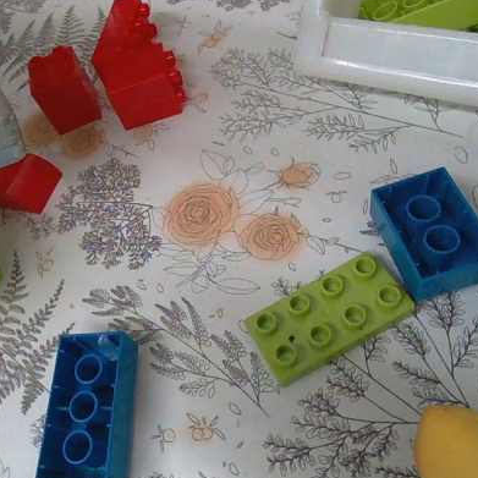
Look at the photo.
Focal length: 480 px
Sweeping the lime green lego @ (356, 301) closer to the blue lego @ (443, 248): fingers go on which side of the lime green lego @ (356, 301), right or left, in the camera view?
Answer: left
Where should a robot be, left or right of the blue lego @ (443, 248), to push it away from the side edge of the picture it's nearest?
Answer: right
